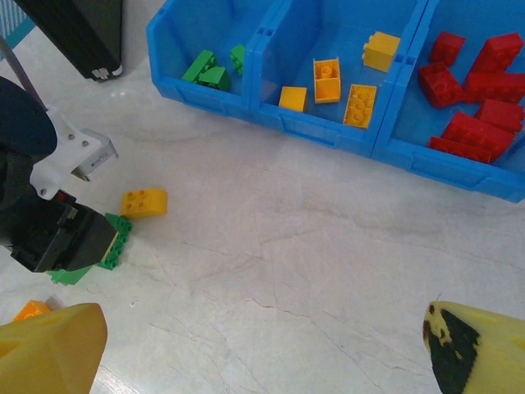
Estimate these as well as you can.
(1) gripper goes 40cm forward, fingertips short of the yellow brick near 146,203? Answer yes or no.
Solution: No.
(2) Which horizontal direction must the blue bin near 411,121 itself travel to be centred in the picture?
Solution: Left.
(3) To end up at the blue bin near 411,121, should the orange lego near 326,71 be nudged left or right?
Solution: Right.
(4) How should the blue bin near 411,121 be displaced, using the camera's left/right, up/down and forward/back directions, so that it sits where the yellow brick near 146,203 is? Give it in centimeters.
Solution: Left 33.6cm, down 10.4cm, back 0.2cm.
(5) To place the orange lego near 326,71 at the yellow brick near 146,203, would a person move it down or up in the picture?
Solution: Down.
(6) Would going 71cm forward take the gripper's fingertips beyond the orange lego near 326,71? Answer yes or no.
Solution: Yes.
